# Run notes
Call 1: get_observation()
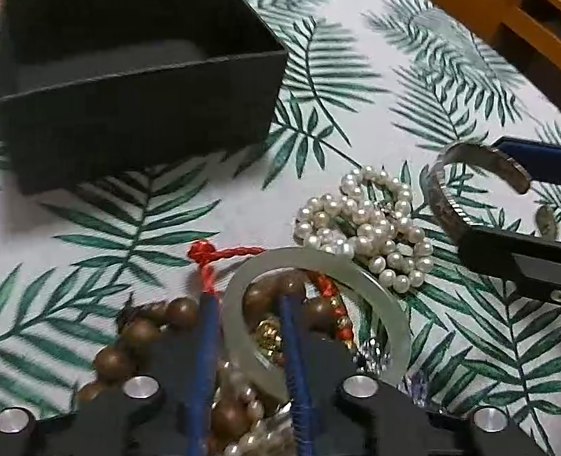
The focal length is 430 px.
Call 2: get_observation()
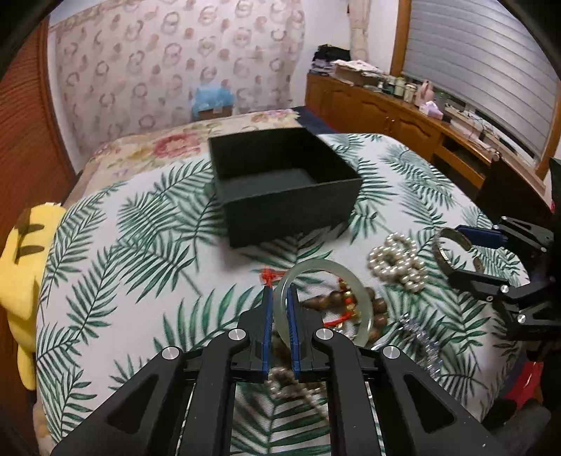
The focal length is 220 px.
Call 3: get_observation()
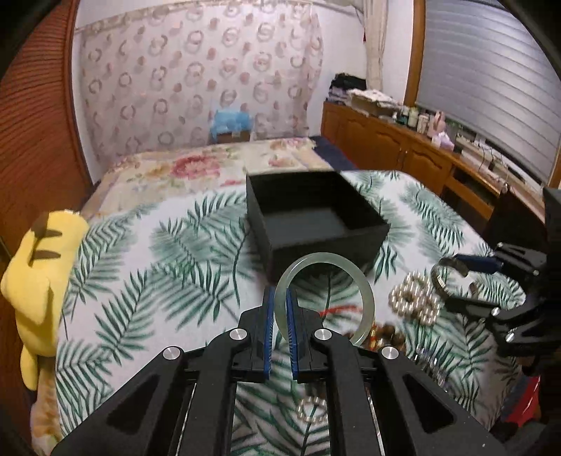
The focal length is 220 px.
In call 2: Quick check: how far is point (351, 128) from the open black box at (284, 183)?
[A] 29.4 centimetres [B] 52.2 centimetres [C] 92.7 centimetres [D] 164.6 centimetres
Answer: D
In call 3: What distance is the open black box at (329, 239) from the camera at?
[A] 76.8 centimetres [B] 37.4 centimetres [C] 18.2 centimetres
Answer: C
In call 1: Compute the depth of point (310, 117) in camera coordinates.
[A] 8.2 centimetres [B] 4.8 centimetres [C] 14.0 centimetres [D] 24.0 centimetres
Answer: D
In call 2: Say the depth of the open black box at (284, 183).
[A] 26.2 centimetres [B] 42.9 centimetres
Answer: A
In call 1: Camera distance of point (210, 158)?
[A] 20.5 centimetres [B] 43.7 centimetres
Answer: A
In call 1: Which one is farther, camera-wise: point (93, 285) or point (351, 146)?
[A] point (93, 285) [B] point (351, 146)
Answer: B
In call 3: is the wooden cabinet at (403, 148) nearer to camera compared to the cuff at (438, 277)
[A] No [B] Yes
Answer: A
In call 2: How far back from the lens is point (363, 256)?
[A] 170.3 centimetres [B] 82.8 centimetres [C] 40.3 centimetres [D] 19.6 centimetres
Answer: D
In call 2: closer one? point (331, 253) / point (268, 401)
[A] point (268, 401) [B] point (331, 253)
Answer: A
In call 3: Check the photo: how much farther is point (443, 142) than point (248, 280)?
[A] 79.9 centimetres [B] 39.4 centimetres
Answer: A
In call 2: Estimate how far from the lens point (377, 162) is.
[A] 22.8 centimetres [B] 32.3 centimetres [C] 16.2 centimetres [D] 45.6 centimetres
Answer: B
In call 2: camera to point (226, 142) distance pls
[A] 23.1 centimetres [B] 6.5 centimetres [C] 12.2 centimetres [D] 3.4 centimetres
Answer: A
